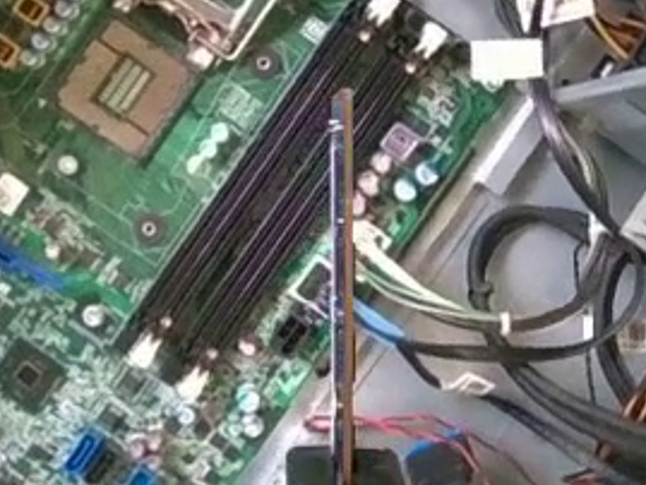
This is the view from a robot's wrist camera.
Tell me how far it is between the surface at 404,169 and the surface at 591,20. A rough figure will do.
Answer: A straight line from the surface at 404,169 to the surface at 591,20 would be 8 cm long.
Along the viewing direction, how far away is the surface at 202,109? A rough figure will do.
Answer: The range from the camera to the surface at 202,109 is 35 cm.
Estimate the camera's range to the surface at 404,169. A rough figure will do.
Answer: Measured from the camera, the surface at 404,169 is 35 cm away.
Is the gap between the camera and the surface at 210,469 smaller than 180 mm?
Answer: no
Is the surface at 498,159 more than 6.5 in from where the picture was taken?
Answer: yes
